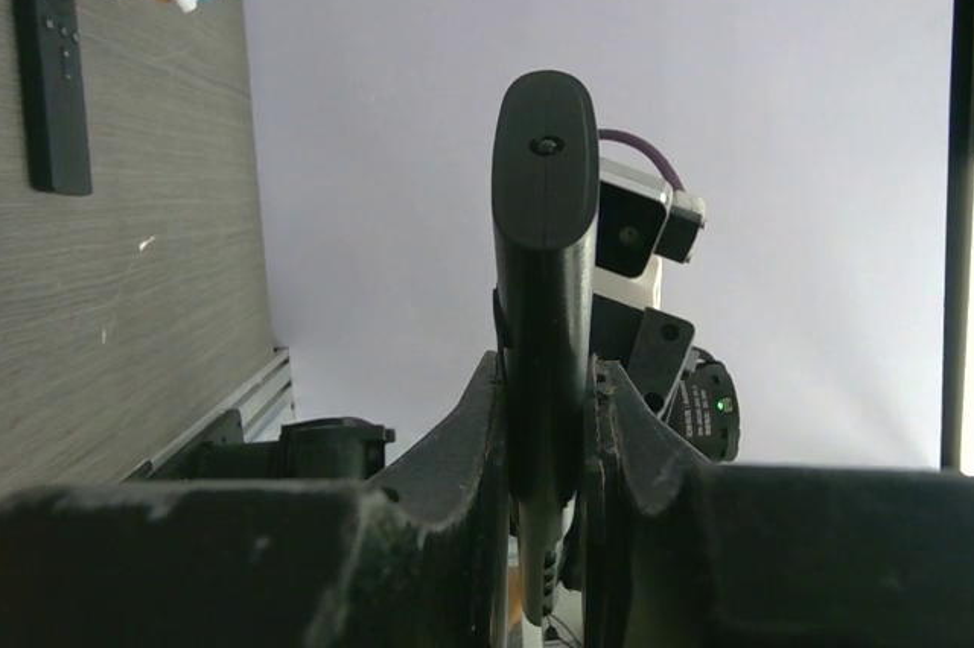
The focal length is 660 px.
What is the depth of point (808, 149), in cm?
89.4
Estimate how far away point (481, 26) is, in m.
0.80
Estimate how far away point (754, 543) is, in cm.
3.4
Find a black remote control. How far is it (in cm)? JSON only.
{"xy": [46, 28], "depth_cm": 35.2}
